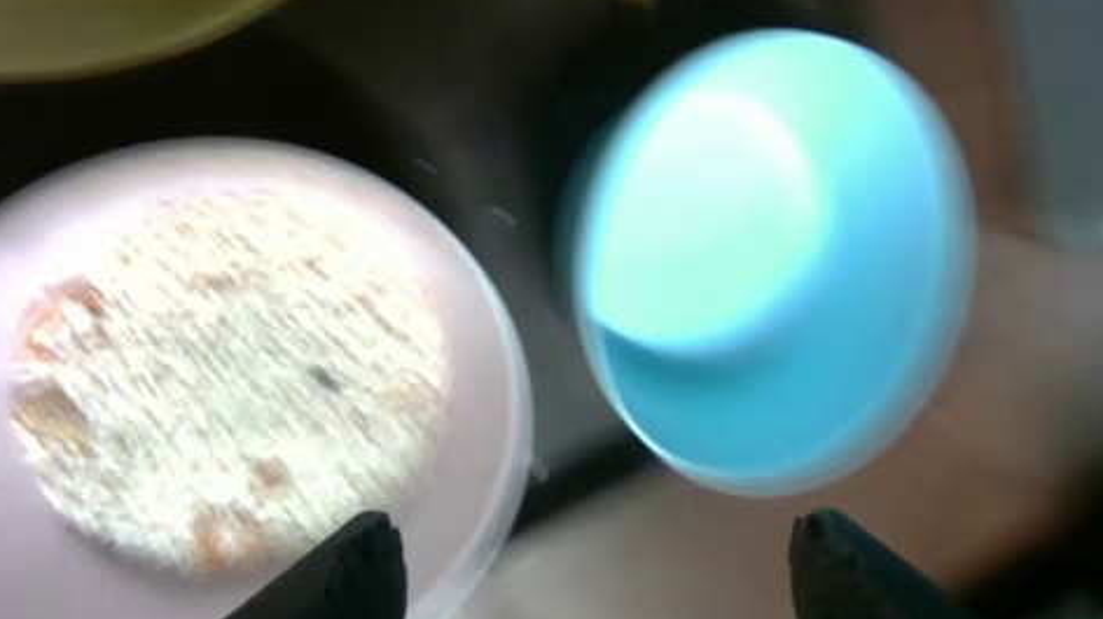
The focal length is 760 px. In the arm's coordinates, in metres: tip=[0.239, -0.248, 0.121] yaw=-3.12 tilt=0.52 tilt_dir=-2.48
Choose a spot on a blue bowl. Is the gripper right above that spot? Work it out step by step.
Blue bowl: at (769, 232)
Going straight down, the gripper lands at: (413, 356)
Error right in the picture: about 0.119 m
Error up in the picture: about 0.026 m
Picture right, in the arm's axes = (cos(yaw), sin(yaw)) = (cos(-3.12), sin(-3.12)) = (-1.000, -0.022)
Picture up, in the arm's axes = (-sin(yaw), cos(yaw)) = (0.022, -1.000)
Move = error right * picture right + error up * picture up = 0.119 * (-1.000, -0.022) + 0.026 * (0.022, -1.000) = (-0.118, -0.029) m
Goal = tip + move = (0.239, -0.248) + (-0.118, -0.029) = (0.121, -0.277) m
Distance to move = sqrt((-0.118)^2 + (-0.029)^2) = 0.122 m
Lined up (within 0.02 m)? 0.122 >= 0.02, so no
